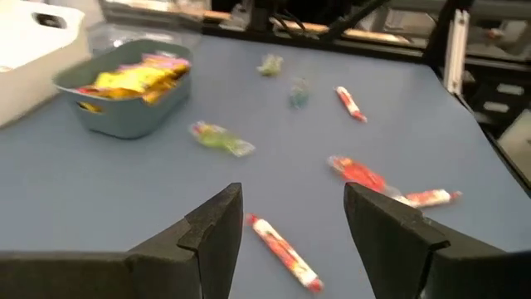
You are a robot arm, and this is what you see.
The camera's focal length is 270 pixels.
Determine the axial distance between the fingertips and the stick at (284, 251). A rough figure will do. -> 7 centimetres.
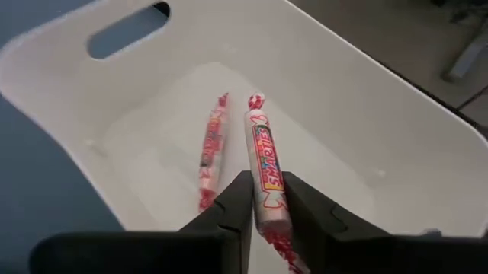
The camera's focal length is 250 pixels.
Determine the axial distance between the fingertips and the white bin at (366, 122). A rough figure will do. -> 4 centimetres.
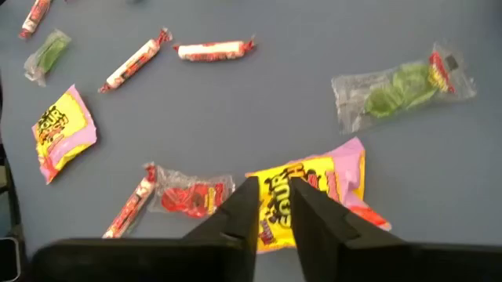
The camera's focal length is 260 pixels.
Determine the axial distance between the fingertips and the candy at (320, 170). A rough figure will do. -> 4 centimetres.
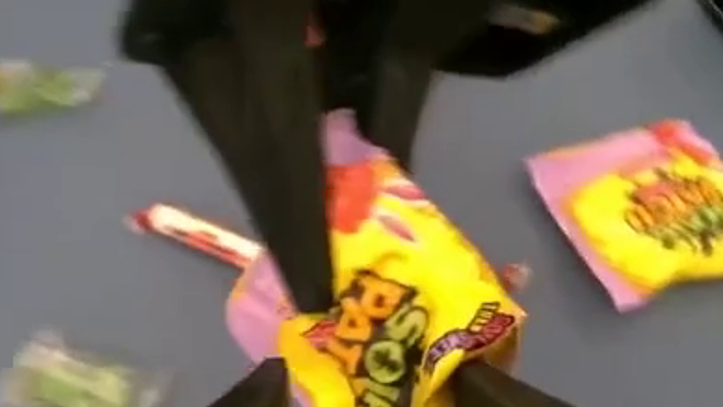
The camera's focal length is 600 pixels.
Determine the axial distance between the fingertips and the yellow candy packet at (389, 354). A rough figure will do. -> 1 centimetre.
